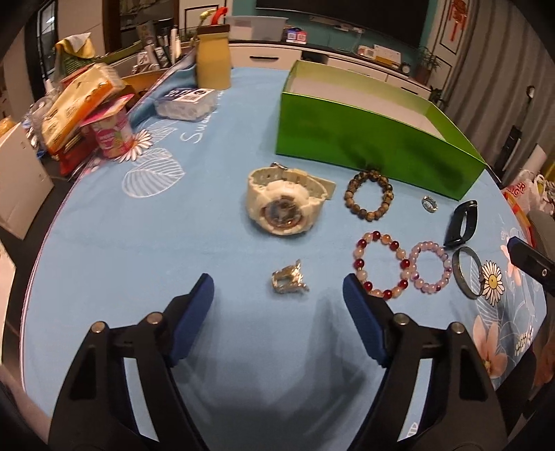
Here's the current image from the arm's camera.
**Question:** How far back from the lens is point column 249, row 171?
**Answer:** It's about 20.9 cm away.

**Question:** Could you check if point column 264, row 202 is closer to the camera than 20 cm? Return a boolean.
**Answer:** true

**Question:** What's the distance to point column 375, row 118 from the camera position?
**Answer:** I'd estimate 17.4 cm.

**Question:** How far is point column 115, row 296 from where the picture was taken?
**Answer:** The depth is 11.8 cm.

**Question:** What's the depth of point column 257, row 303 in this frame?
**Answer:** Maybe 13.4 cm.

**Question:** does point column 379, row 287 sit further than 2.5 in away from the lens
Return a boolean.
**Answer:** true

